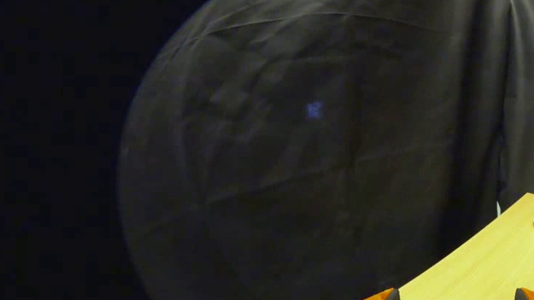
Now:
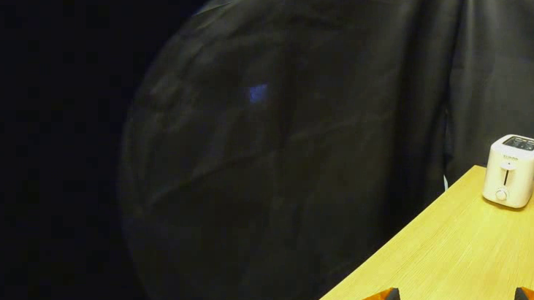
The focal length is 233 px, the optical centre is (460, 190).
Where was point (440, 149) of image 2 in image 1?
[495, 176]
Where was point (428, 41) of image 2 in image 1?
[482, 71]
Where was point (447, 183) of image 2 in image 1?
[500, 209]
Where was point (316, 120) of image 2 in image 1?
[382, 145]
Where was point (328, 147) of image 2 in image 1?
[392, 169]
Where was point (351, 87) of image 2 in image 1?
[414, 115]
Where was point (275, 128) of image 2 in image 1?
[342, 149]
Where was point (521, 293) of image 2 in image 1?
on the gripper
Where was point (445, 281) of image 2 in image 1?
[491, 299]
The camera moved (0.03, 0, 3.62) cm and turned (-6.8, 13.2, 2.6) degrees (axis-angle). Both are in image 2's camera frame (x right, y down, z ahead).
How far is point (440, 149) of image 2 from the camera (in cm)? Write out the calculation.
Same point in image 1: (495, 176)
Lens distortion: too large to triangulate
Depth ≈ 85.6 cm
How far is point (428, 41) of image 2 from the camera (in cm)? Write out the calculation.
Same point in image 1: (482, 71)
Lens distortion: too large to triangulate
Depth ≈ 57.5 cm
